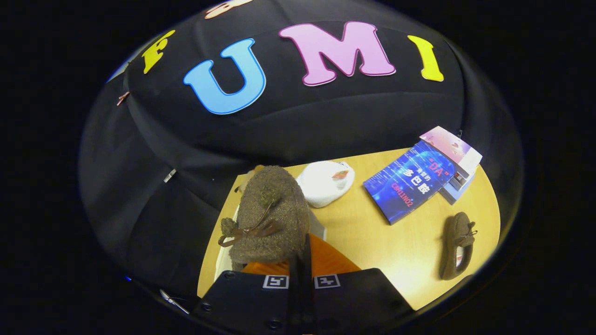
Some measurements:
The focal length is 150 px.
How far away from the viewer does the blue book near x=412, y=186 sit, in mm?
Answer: 344 mm from the camera.
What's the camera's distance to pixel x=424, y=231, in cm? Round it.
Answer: 29 cm, roughly.
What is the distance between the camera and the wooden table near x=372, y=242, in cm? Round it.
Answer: 34 cm.
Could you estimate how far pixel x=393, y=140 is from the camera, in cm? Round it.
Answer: Looks like 60 cm.
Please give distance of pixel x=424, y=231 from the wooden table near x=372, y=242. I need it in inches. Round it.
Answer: Around 6 in.
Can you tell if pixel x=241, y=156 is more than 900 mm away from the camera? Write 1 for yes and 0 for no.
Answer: 0
